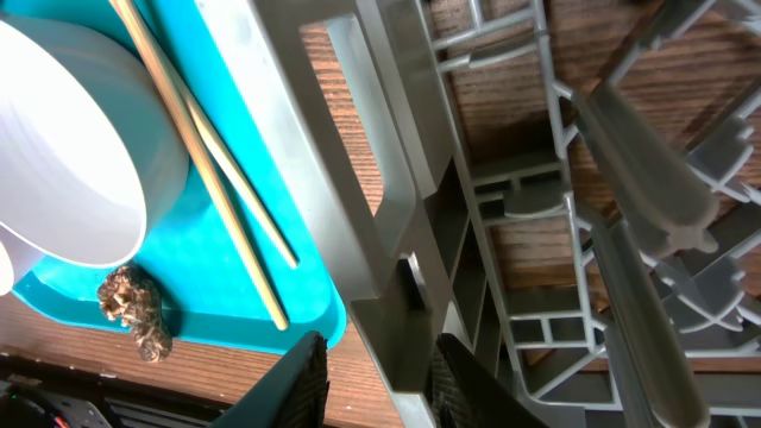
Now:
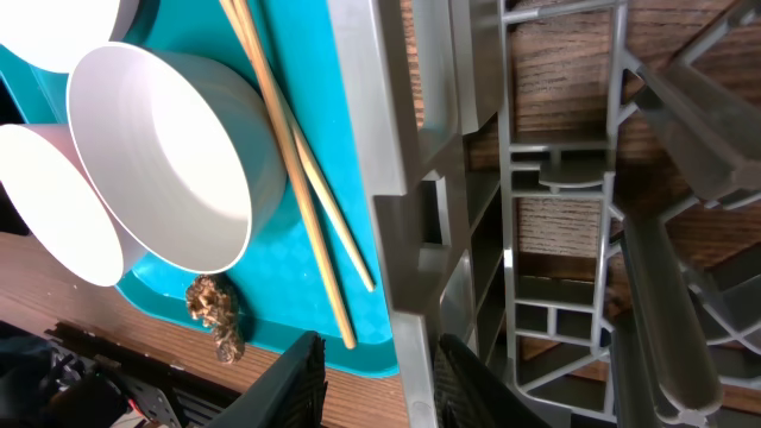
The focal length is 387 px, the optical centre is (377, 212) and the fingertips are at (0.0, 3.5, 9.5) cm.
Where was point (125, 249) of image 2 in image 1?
[13, 253]
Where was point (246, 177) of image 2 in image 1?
[131, 156]
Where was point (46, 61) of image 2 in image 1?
out of view
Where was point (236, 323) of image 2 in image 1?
[158, 319]
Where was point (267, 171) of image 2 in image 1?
[162, 150]
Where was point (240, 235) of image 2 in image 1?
[135, 219]
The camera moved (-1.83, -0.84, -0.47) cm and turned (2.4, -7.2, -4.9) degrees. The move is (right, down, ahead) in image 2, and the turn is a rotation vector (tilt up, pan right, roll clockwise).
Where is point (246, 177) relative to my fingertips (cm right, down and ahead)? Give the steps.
In image 1: (131, 156)
Lens distortion: small
Corrected for the turn = (131, 156) rotated by (-2.4, 7.2, 4.9) degrees = (200, 158)
Parallax in x = 200 - 246 = -46 px
Pixels from centre = 200 - 377 = -177 px
Depth = (focal length * move right - pixels from centre * move ahead) / parallax = (387 * (-1.83) - (-177) * (-0.47)) / (-46) = (-708.21 - 83.19) / (-46) = -791.4 / (-46) = 17.2 cm
Right of the camera = (x - centre x) * depth / focal length = (246 - 377) * 17.2 / 387 = -5.8 cm
Down from the camera = (y - centre y) * depth / focal length = (177 - 212) * 17.2 / 387 = -1.6 cm
From the fingertips = (right, down, depth) - fingertips = (-5.8, -1.6, 17.2) - (0.0, 3.5, 9.5) = (-5.8, -5.1, 7.7) cm
If I closed now, would that point be between the fingertips? no
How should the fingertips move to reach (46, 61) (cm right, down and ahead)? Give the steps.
In image 1: out of view, so can't triangulate
Depth ≈ 22.7 cm
Right of the camera ≈ -19.6 cm
Down from the camera ≈ -9.0 cm
From the fingertips = (right, down, depth) - fingertips = (-19.6, -9.0, 22.7) - (0.0, 3.5, 9.5) = (-19.6, -12.5, 13.2) cm
If I closed now, would that point be between the fingertips? no
